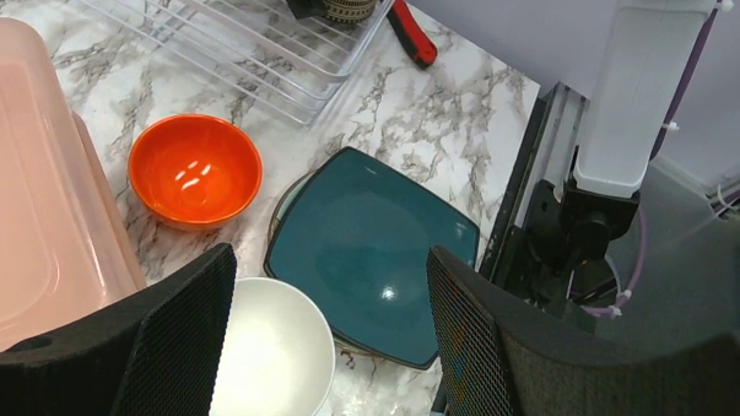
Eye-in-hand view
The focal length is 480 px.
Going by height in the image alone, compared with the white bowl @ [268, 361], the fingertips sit higher.
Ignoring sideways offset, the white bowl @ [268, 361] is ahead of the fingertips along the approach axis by 6.9 cm.
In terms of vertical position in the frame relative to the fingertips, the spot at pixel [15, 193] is further up.
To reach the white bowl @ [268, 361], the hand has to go left.
